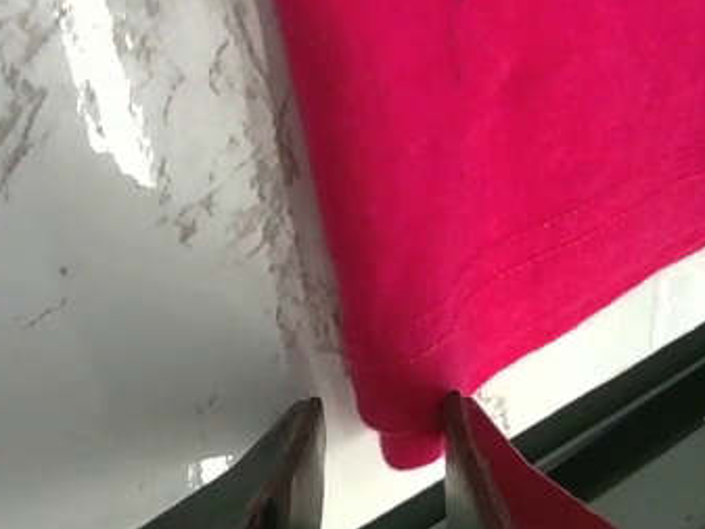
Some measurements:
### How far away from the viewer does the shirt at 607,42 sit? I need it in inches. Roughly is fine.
approx. 6 in

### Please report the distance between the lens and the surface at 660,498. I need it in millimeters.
approx. 238 mm

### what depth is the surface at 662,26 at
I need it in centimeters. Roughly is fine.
approx. 16 cm

